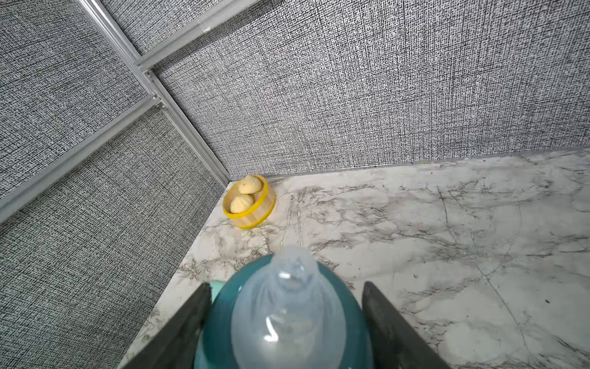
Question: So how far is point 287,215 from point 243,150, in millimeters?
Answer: 314 mm

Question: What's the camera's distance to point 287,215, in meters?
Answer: 0.626 m

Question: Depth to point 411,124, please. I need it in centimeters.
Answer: 48.6 cm

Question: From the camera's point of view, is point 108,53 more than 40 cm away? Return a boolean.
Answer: true

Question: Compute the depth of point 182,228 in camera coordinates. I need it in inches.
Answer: 29.9 in

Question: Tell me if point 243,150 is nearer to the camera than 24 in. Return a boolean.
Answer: false

